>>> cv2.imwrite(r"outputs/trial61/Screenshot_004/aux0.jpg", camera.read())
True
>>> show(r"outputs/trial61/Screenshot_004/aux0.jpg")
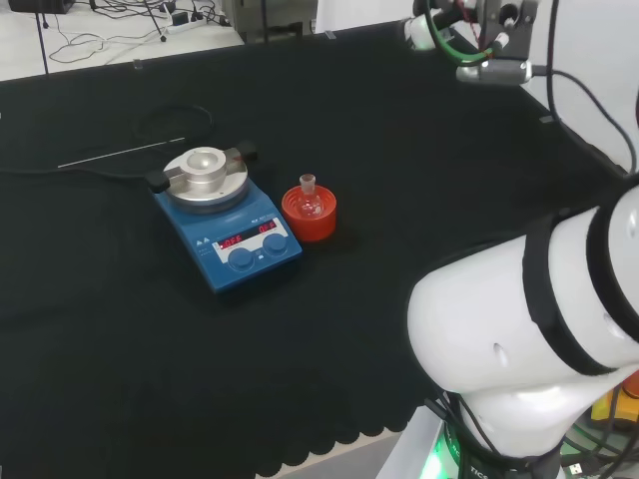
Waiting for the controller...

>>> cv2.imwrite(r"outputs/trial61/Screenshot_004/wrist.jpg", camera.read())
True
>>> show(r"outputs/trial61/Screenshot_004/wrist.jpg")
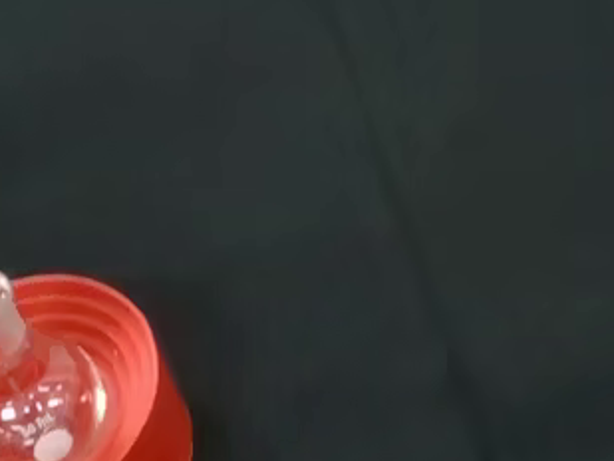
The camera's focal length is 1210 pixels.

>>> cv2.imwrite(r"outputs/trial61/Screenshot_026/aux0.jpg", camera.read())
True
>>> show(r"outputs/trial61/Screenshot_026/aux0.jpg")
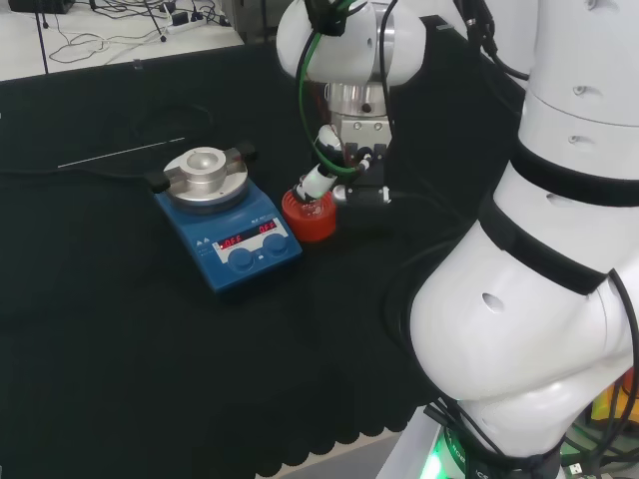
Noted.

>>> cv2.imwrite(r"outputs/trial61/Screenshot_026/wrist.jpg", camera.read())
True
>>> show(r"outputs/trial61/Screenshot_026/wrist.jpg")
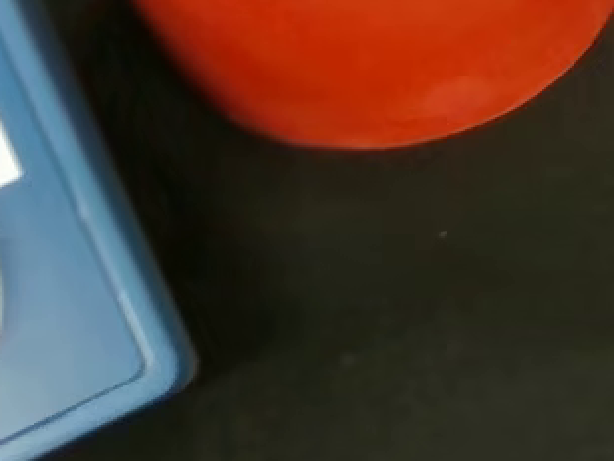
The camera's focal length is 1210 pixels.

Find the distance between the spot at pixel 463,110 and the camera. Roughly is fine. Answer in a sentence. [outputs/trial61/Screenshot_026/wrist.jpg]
Looking through the camera, the spot at pixel 463,110 is about 19 cm away.
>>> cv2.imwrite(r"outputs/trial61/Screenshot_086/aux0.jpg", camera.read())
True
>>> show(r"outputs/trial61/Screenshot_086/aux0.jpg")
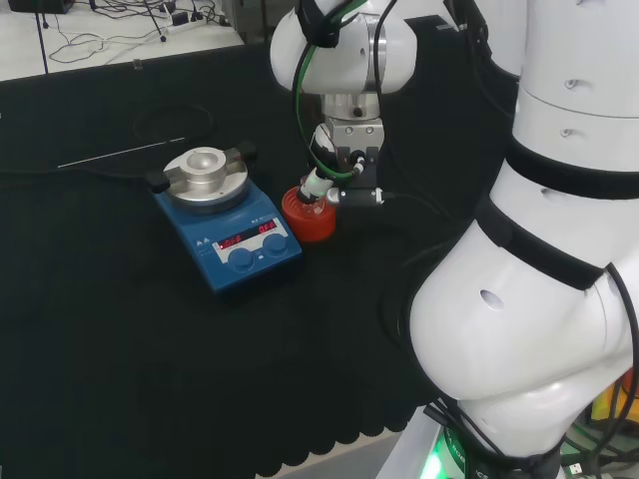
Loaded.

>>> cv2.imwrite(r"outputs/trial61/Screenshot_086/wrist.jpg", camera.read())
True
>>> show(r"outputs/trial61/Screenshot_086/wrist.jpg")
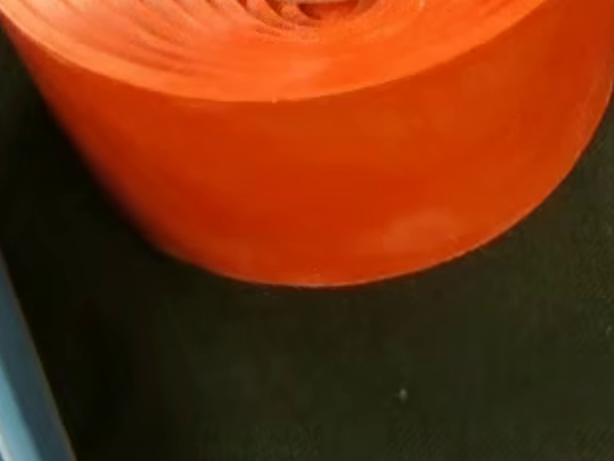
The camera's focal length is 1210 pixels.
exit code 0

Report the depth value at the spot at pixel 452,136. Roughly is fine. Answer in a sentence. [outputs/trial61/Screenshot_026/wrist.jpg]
The distance from the camera to the spot at pixel 452,136 is 20 cm.
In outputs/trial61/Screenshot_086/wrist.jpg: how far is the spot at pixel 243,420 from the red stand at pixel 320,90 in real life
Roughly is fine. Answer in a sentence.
The vector from the red stand at pixel 320,90 to the spot at pixel 243,420 has a length of 5 cm.
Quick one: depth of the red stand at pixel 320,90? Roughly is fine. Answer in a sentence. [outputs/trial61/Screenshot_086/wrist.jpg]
The camera depth at the red stand at pixel 320,90 is 14 cm.
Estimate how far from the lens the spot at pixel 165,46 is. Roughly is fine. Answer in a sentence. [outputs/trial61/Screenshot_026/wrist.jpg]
The spot at pixel 165,46 sits 20 cm from the camera.
